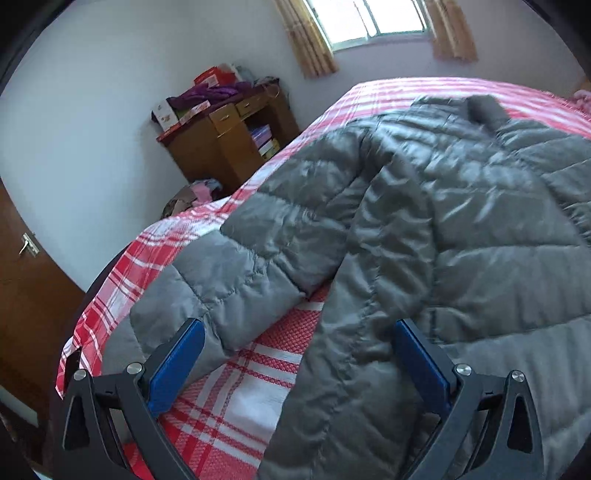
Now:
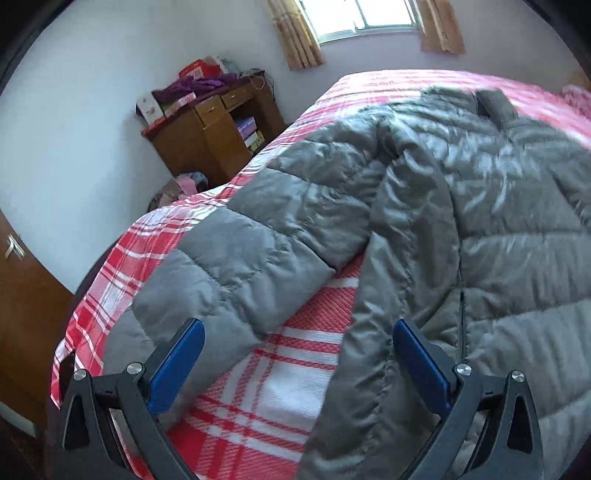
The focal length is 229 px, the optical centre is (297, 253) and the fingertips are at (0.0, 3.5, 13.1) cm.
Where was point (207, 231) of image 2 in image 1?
[198, 251]
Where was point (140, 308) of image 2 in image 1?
[135, 317]
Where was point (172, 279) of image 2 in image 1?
[163, 293]
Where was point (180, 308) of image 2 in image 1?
[166, 321]
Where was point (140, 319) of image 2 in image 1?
[134, 327]
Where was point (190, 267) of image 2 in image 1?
[179, 283]
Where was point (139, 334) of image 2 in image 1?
[132, 341]
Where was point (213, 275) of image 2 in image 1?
[196, 292]
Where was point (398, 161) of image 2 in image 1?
[376, 175]
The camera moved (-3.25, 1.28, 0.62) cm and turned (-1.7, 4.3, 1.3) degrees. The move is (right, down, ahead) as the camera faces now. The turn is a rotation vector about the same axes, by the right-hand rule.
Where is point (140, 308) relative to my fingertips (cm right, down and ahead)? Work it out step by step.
In image 1: (135, 317)
Lens distortion: too large to triangulate
Depth ≈ 16.1 cm
Right of the camera ≈ -13.7 cm
Down from the camera ≈ 4.8 cm
Offset = (right, down, depth) − fingertips = (-13.7, 4.8, 16.1) − (0.0, 3.5, 13.1) = (-13.7, 1.3, 3.0) cm
Between the fingers? no
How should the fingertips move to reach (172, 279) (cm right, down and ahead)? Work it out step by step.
In image 1: (163, 293)
Lens distortion: too large to triangulate
Depth ≈ 17.2 cm
Right of the camera ≈ -10.6 cm
Down from the camera ≈ 2.2 cm
Offset = (right, down, depth) − fingertips = (-10.6, 2.2, 17.2) − (0.0, 3.5, 13.1) = (-10.6, -1.3, 4.1) cm
Between the fingers? no
